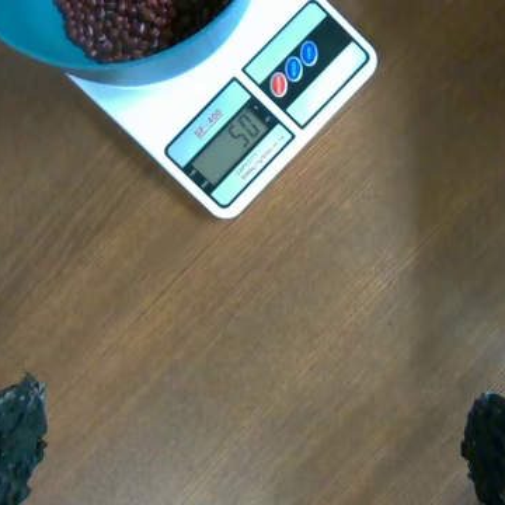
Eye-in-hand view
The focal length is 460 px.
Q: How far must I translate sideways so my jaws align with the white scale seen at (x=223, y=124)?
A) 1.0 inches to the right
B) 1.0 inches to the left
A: B)
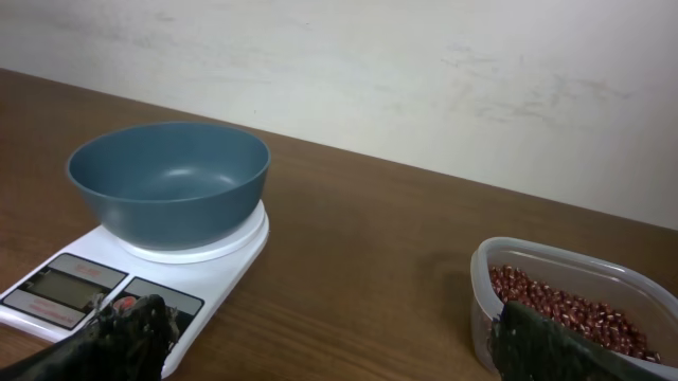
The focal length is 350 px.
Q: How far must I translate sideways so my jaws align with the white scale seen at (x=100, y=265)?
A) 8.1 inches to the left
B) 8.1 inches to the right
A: A)
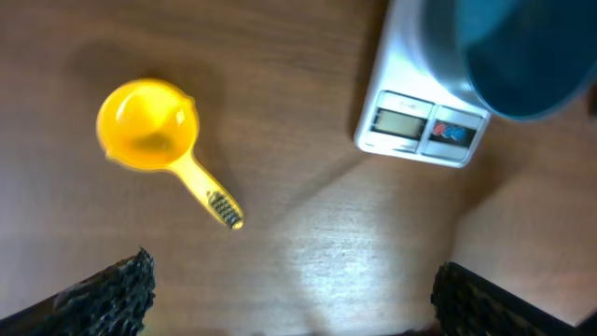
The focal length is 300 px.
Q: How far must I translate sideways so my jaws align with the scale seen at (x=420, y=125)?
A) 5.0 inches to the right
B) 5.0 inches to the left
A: A)
